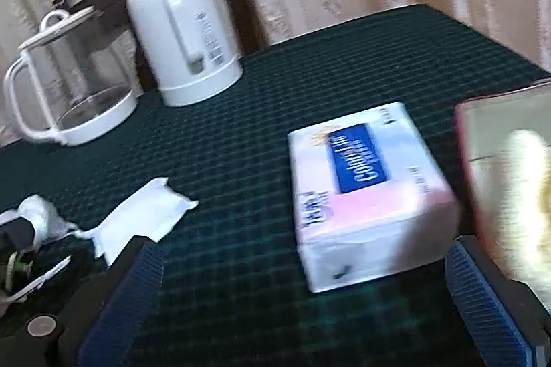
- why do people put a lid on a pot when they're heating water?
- it keeps the heat in, so the water boils faster.
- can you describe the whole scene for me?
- it's a table covered with a dark green checked cloth, seen from between two gripper fingers. a pink and white pack with a blue label sits right of the middle, with a crumpled white piece of tissue or paper to its left and part of a reddish-edged container on the far right. at the back there's a white kettle and a glass jug with a white handle, in front of a pale patterned curtain or wall.
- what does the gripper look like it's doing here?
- it seems to be reaching toward the pink and white pack on the table, maybe to pick it up.
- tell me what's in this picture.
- a gripper is pointed at a pink and white pack with a blue label on a dark checked tablecloth, with a white kettle and a glass jug behind it.
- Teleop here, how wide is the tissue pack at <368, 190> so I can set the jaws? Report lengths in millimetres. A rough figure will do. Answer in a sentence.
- To grasp the tissue pack at <368, 190>, the gripper must open about 90 mm.
